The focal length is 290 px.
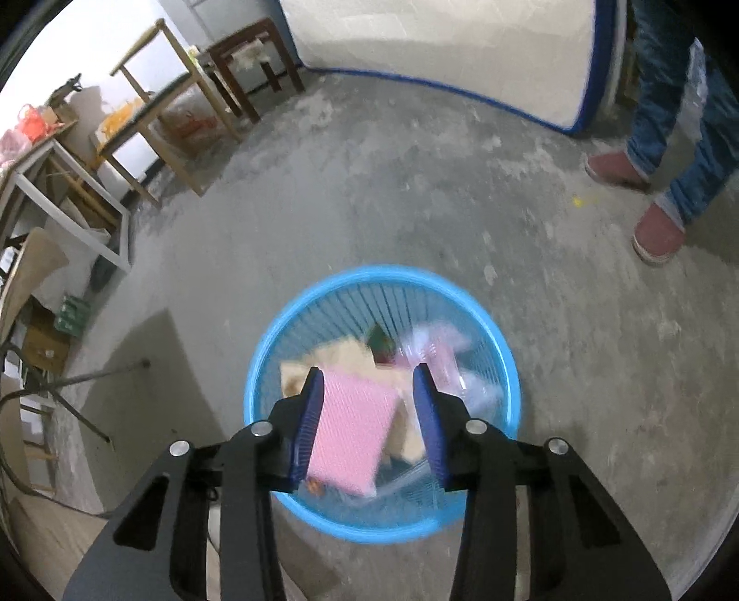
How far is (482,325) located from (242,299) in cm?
52.1

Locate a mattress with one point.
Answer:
[439,41]

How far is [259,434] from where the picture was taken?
0.239 ft

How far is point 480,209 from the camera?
20.36 inches

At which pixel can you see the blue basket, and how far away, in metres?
[500, 356], 0.203 metres

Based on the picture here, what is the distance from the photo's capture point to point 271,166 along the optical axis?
2.561ft

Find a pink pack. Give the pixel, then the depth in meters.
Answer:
(350, 435), 0.242 meters

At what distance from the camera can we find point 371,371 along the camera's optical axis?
0.903ft

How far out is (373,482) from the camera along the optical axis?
0.220m

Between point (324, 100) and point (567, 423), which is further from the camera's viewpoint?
point (324, 100)

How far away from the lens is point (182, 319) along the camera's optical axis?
625 mm

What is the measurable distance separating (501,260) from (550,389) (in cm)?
24.0

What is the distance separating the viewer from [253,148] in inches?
34.59

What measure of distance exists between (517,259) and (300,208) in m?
0.499

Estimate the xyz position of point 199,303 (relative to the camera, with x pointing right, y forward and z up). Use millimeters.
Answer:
(-417, 627, 5)

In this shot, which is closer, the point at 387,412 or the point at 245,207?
the point at 387,412

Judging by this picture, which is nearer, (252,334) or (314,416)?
(314,416)

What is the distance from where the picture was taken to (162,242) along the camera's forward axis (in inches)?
32.13

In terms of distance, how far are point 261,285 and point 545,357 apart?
1.850ft

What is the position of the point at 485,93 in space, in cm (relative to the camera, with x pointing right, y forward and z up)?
(37.2, 64.7, 66.1)
